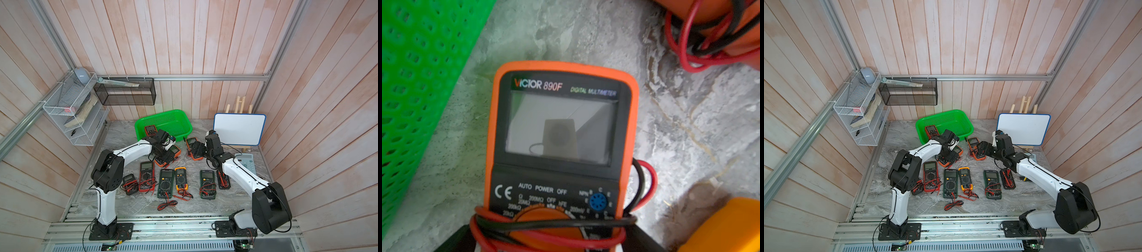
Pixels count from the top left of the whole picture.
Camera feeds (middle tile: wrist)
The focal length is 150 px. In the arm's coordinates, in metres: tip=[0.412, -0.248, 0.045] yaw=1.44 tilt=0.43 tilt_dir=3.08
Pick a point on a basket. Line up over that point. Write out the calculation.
Basket: pixel (391, 96)
Where the gripper would land: (547, 229)
Error right in the picture ≈ -0.074 m
Error up in the picture ≈ 0.072 m
Picture right, in the arm's axes = (cos(yaw), sin(yaw)) = (cos(1.44), sin(1.44)) = (0.130, 0.991)
Picture up, in the arm's axes = (-sin(yaw), cos(yaw)) = (-0.991, 0.130)
Move = error right · picture right + error up · picture up = -0.074 · (0.130, 0.991) + 0.072 · (-0.991, 0.130) = (-0.081, -0.064) m
Target = tip + move = (0.412, -0.248) + (-0.081, -0.064) = (0.331, -0.312) m
Distance to move = √((-0.081)² + (-0.064)²) = 0.103 m
Lined up already (within 0.02 m)? 0.103 ≥ 0.02, so no
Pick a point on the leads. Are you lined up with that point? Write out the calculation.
Leads: pixel (654, 182)
Where the gripper would land: (547, 229)
Error right in the picture ≈ 0.077 m
Error up in the picture ≈ 0.021 m
Picture right, in the arm's axes = (cos(yaw), sin(yaw)) = (cos(1.44), sin(1.44)) = (0.130, 0.991)
Picture up, in the arm's axes = (-sin(yaw), cos(yaw)) = (-0.991, 0.130)
Move = error right · picture right + error up · picture up = 0.077 · (0.130, 0.991) + 0.021 · (-0.991, 0.130) = (-0.011, 0.079) m
Target = tip + move = (0.412, -0.248) + (-0.011, 0.079) = (0.401, -0.169) m
Distance to move = √((-0.011)² + 0.079²) = 0.080 m
Lined up (within 0.02 m)? 0.080 ≥ 0.02, so no
